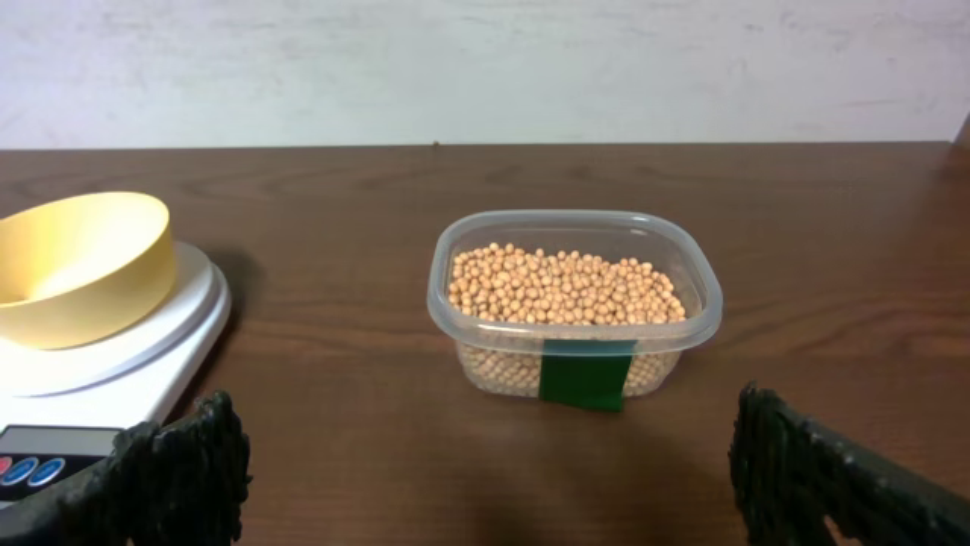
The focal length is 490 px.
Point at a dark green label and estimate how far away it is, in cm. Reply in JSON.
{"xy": [581, 379], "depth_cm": 27.6}
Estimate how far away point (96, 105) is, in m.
0.579
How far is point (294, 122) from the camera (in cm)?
58.9
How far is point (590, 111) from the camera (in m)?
0.578
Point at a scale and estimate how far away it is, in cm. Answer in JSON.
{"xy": [82, 392], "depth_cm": 28.3}
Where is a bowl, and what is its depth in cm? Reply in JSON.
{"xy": [85, 244], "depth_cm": 33.1}
